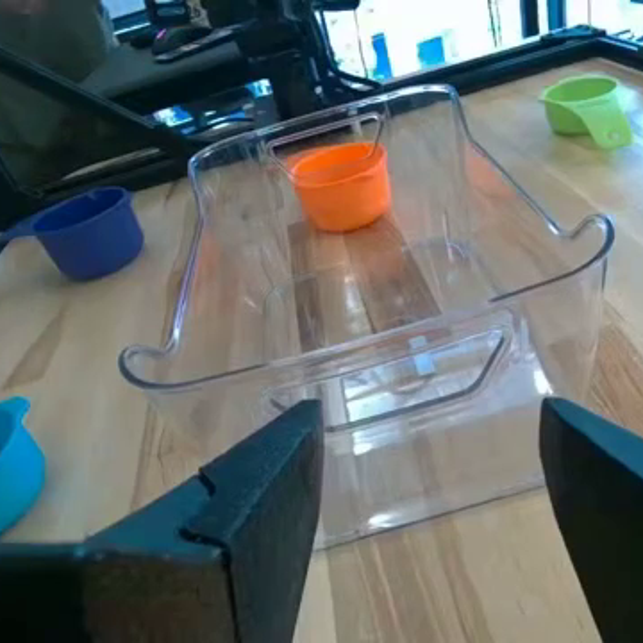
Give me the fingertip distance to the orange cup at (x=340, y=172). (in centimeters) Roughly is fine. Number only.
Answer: 40
